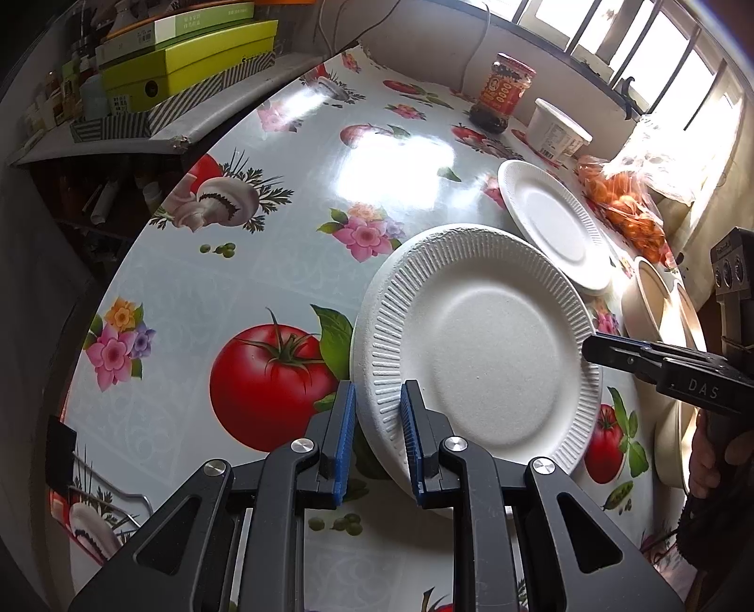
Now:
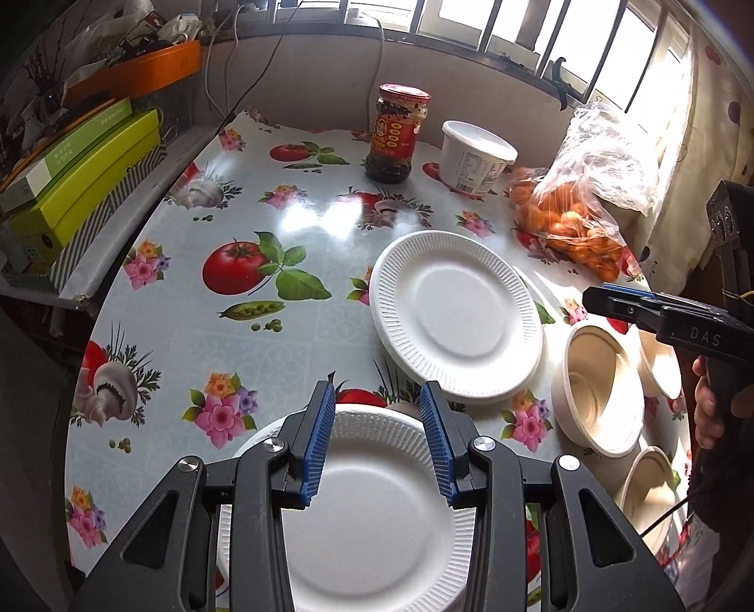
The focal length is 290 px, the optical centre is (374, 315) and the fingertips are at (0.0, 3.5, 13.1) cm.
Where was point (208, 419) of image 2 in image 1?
[350, 235]
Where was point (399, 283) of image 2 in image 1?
[516, 189]
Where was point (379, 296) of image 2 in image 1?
[506, 190]
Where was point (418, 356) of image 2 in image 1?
[535, 238]
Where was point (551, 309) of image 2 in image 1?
[613, 257]
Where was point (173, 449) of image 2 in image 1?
[298, 257]
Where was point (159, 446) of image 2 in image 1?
[279, 253]
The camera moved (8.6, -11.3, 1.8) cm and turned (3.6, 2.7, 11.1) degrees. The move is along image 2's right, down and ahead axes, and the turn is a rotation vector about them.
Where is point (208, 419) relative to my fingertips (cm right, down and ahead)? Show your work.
Same point in image 1: (350, 235)
Lens distortion: too large to triangulate
Estimated depth ≈ 17.6 cm
Right of the camera ≈ -12.1 cm
Down from the camera ≈ 7.6 cm
Offset = (right, down, depth) − fingertips = (-12.1, 7.6, 17.6) − (0.0, 3.5, 13.1) = (-12.1, 4.1, 4.5) cm
Is that point where the fingertips would close? no
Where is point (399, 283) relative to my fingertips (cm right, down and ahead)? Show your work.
Same point in image 1: (516, 189)
Lens distortion: too large to triangulate
Estimated depth ≈ 25.2 cm
Right of the camera = (x − centre x) × depth ÷ focal length = (399 − 374) × 25.2 ÷ 290 = 2.2 cm
Down from the camera = (y − centre y) × depth ÷ focal length = (283 − 315) × 25.2 ÷ 290 = -2.8 cm
Offset = (right, down, depth) − fingertips = (2.2, -2.8, 25.2) − (0.0, 3.5, 13.1) = (2.2, -6.3, 12.1) cm
Is that point where the fingertips would close? no
